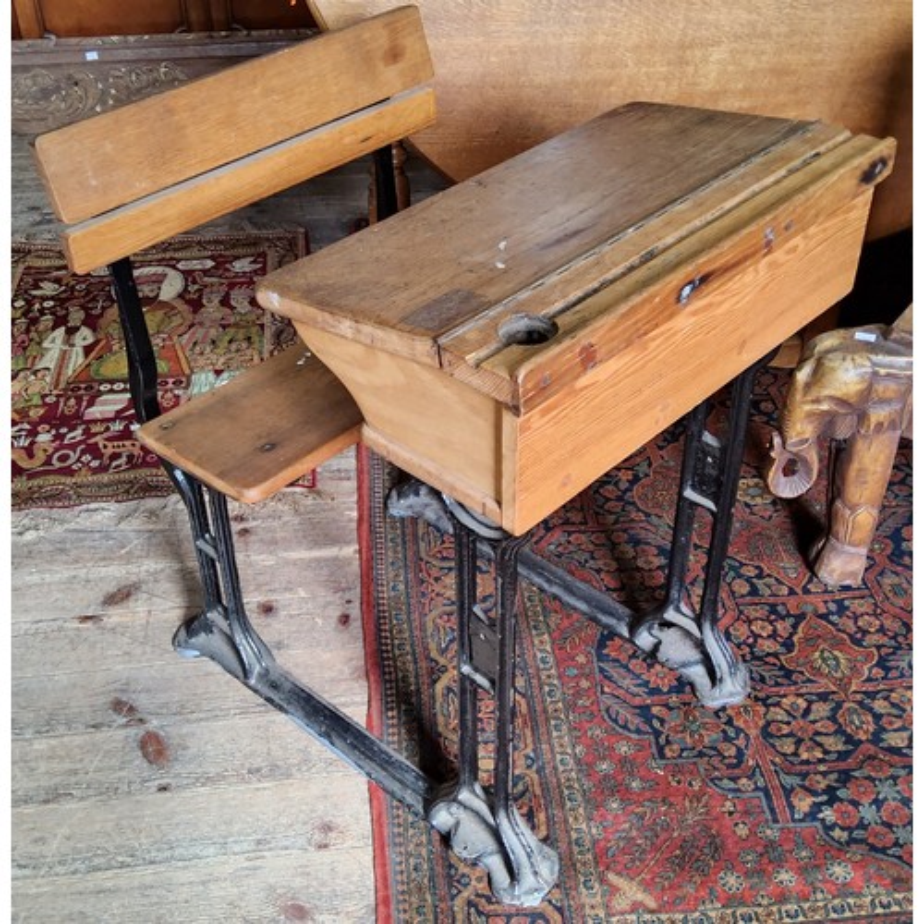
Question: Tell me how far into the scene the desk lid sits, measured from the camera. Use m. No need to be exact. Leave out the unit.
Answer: 1.6

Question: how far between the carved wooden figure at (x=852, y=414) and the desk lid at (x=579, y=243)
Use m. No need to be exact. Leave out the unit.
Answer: 0.7

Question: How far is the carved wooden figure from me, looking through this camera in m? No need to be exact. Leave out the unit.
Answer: 2.1

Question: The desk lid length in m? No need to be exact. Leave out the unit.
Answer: 0.6

